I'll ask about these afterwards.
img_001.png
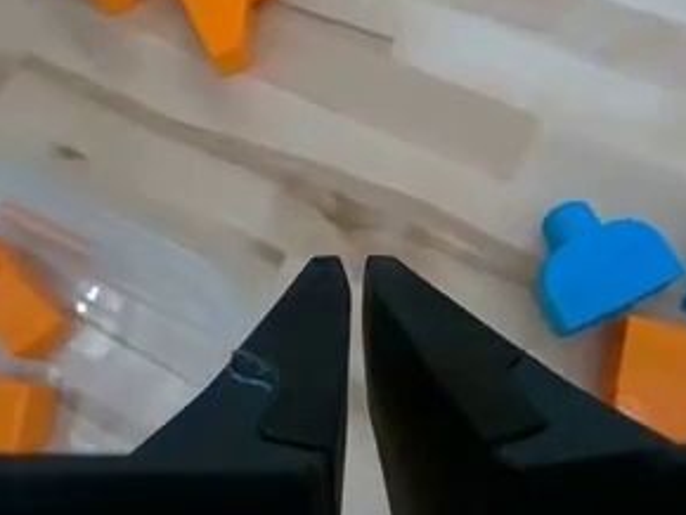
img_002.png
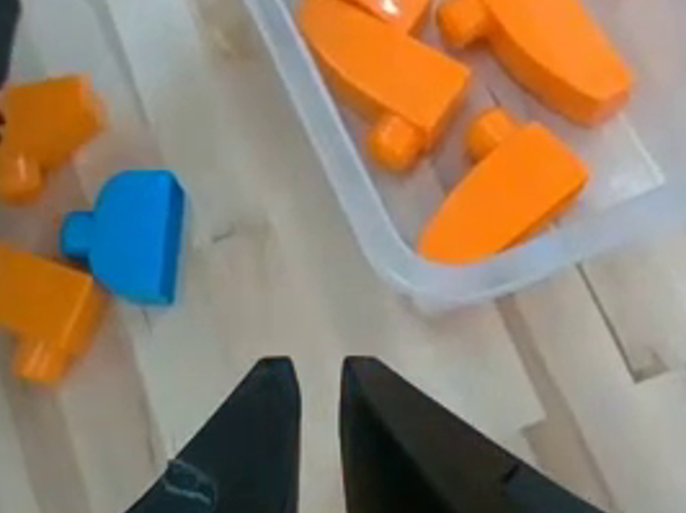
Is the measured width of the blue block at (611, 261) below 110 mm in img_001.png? Yes.
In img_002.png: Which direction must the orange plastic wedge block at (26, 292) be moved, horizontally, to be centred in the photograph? right
